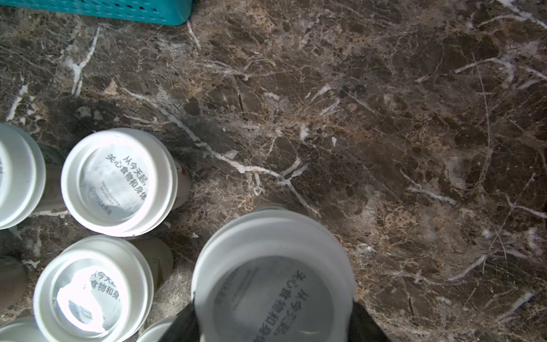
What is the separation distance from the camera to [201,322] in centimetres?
9.0

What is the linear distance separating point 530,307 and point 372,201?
0.581 feet

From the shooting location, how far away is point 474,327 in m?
0.21

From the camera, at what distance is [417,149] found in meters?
0.23

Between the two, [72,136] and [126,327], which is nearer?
[126,327]

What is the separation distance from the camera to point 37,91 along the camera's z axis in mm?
232

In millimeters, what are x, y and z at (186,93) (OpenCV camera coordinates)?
(-89, -73, 231)

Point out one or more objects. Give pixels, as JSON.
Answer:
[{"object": "held cup", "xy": [272, 296]}]

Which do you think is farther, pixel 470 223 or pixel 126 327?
pixel 470 223

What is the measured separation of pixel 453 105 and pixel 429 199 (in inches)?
3.53

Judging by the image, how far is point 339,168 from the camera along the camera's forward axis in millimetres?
225

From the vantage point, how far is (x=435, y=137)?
228 millimetres

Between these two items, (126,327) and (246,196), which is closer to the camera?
(126,327)

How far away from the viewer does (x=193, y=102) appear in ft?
0.76

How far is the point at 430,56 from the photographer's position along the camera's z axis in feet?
0.77

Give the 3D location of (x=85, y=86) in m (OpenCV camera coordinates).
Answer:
(-0.192, -0.080, 0.232)

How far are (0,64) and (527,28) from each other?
0.53 metres

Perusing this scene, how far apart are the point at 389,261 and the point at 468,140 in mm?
135
